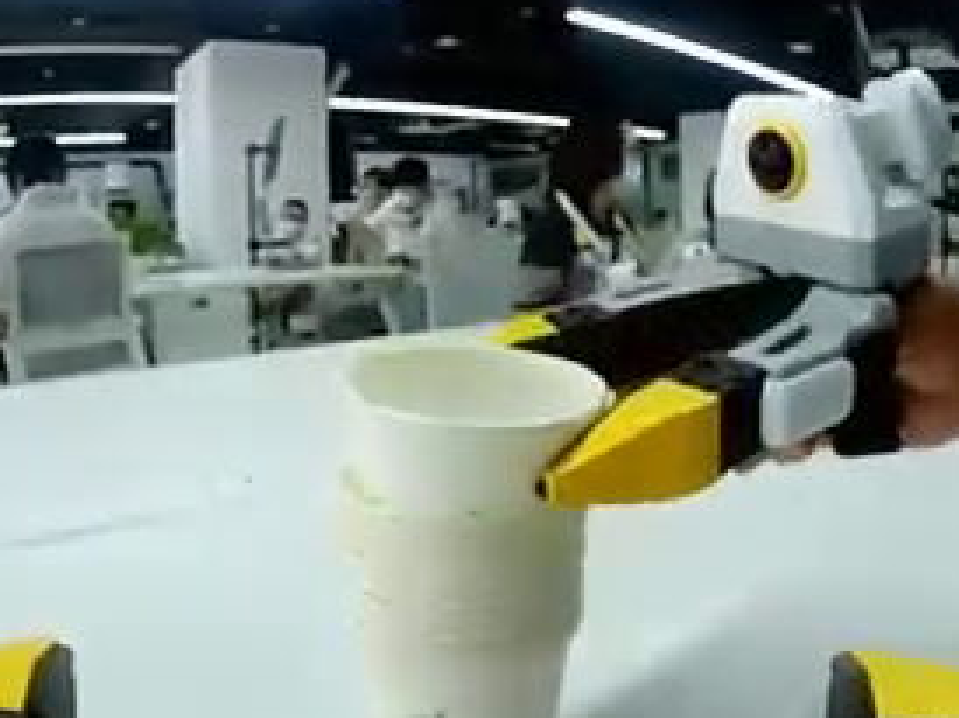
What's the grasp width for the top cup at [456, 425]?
~5.5 cm
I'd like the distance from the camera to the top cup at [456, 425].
~17.1 cm
